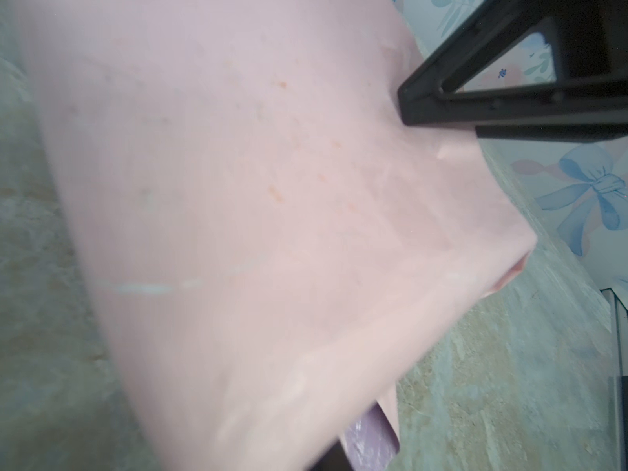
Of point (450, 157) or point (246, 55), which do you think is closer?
point (246, 55)

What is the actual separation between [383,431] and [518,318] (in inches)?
8.29

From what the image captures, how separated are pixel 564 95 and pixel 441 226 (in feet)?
0.19

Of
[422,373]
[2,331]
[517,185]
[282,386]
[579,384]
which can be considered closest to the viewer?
[282,386]

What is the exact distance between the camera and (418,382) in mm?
160

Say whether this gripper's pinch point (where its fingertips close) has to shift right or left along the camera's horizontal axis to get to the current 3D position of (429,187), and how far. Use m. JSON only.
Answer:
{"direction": "right", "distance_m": 0.048}

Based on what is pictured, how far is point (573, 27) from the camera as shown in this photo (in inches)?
4.47

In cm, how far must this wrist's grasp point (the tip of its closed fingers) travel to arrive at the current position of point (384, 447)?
7.0

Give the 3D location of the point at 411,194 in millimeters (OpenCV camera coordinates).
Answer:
(30, -12, 86)

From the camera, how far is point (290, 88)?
7.0 centimetres

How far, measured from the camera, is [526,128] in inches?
5.02

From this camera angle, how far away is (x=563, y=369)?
0.28 meters

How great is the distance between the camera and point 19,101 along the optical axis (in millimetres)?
101

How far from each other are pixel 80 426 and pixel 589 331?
0.51 metres

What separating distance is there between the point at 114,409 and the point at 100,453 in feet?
0.04

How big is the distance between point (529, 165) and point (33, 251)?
669 millimetres

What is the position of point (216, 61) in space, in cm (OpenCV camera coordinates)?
(-2.3, -3.7, 6.0)

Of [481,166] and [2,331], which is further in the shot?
[481,166]

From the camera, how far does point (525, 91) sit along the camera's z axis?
9.5cm

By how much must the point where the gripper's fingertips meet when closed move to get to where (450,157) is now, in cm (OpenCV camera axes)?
(6.4, -8.3, 2.1)

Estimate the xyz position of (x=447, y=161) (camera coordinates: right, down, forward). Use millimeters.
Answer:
(53, -27, 112)

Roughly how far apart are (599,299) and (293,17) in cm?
58.9

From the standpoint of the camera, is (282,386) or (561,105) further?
(561,105)

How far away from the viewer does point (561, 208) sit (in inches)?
20.07

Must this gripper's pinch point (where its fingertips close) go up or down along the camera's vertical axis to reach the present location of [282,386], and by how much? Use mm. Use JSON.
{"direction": "up", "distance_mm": 27}

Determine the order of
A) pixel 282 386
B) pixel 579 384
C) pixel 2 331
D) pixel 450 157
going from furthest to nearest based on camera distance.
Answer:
pixel 579 384
pixel 450 157
pixel 2 331
pixel 282 386

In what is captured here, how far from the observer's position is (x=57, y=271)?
0.09m
